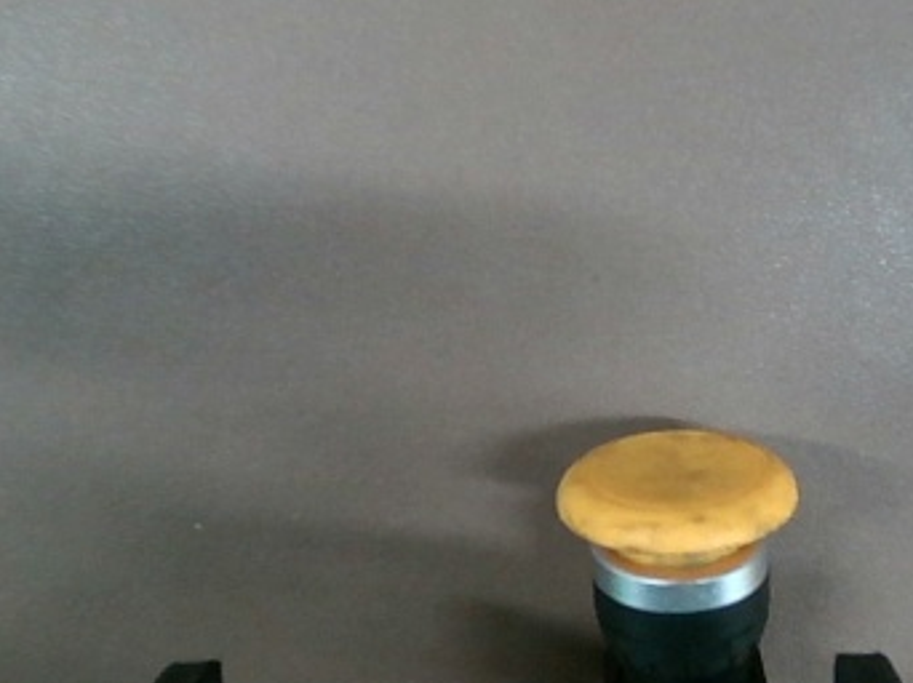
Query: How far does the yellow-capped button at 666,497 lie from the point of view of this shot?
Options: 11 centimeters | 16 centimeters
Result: 16 centimeters
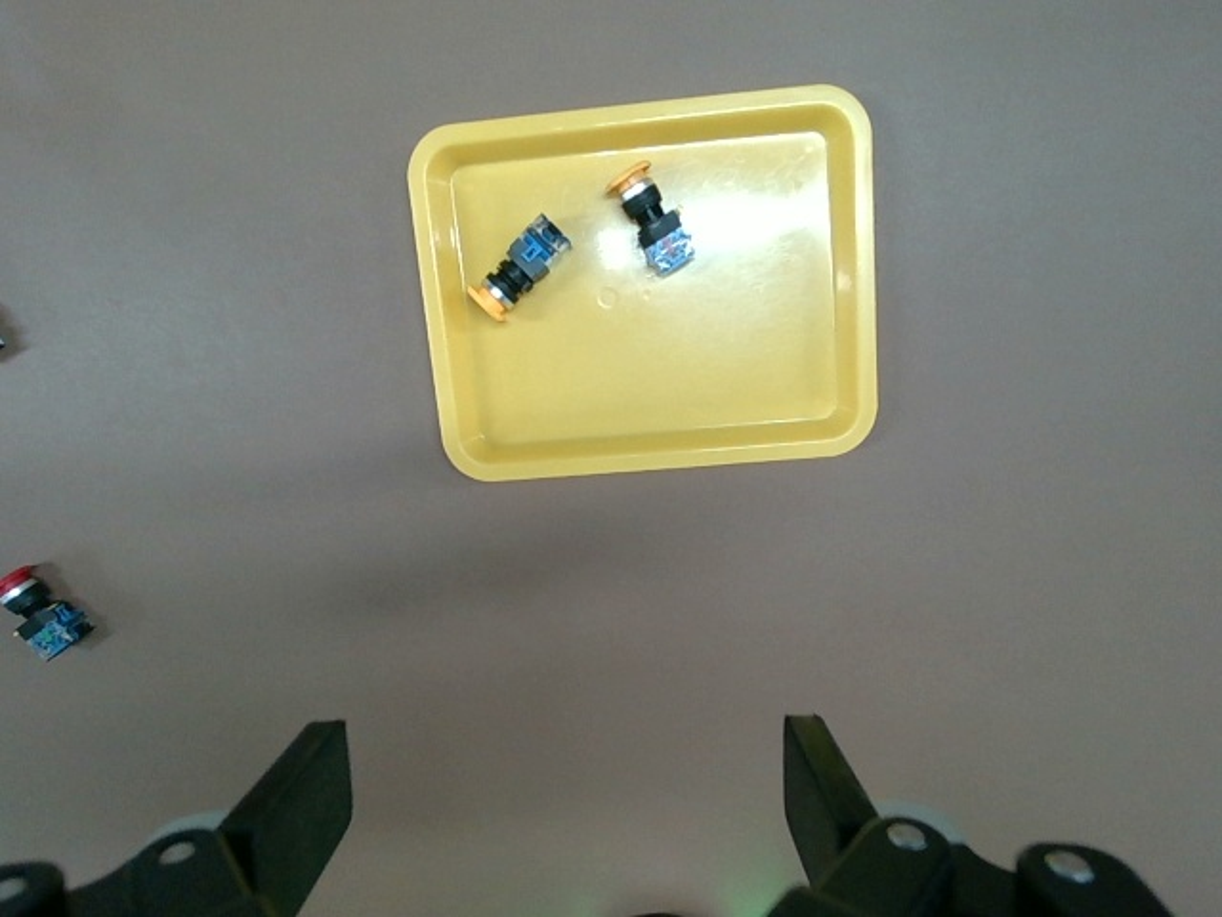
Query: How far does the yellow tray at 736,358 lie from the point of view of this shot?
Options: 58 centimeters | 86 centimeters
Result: 58 centimeters
